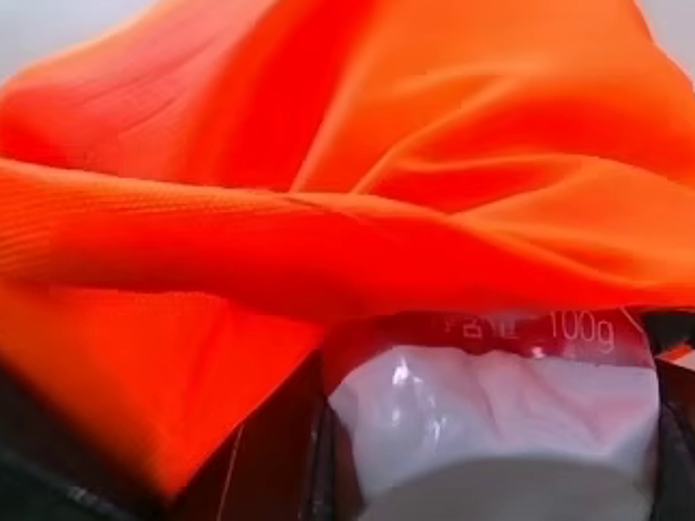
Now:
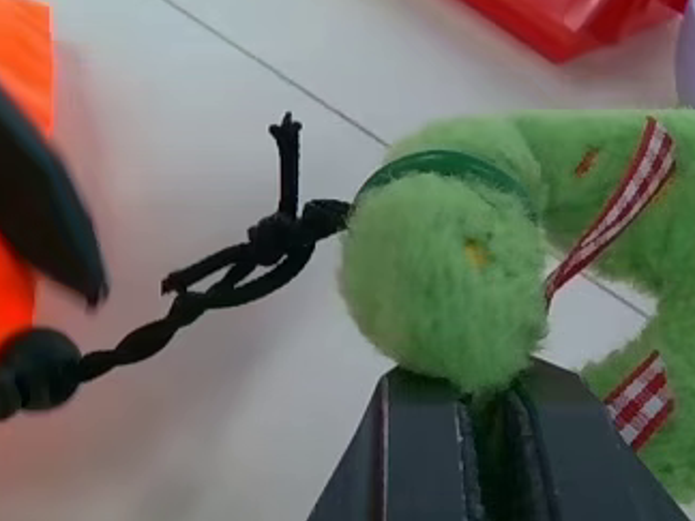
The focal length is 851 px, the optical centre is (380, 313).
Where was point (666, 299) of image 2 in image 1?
out of view
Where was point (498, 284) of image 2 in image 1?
out of view
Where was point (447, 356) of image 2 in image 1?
moved
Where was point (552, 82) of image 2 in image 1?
out of view
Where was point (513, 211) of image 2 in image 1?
out of view
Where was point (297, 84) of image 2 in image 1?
out of view
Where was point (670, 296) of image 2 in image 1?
out of view
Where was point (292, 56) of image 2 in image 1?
out of view
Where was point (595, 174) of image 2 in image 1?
out of view
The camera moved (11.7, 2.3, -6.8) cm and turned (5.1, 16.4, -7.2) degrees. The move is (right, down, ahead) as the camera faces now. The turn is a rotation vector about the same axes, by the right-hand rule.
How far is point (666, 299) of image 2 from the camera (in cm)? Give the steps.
Match in image 1: out of view, so can't triangulate
Estimated depth ≈ 11.2 cm
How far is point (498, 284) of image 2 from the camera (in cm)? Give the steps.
Match in image 1: out of view, so can't triangulate
Estimated depth ≈ 8.8 cm
